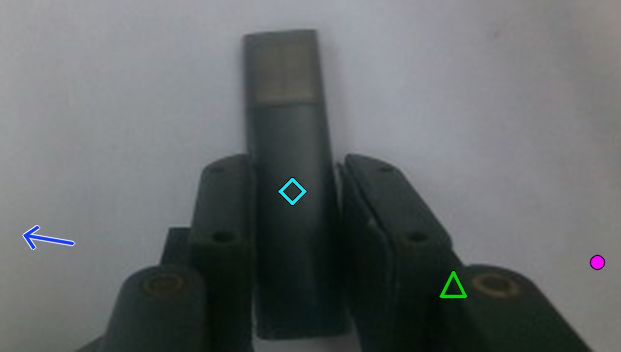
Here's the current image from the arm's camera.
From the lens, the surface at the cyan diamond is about 8.8 cm away.
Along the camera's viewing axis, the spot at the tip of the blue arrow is 10.8 cm out.
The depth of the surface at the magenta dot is 11.5 cm.
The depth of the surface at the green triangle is 6.9 cm.
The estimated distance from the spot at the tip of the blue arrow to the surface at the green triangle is 8.8 cm.
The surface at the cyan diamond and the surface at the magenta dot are 6.8 cm apart.
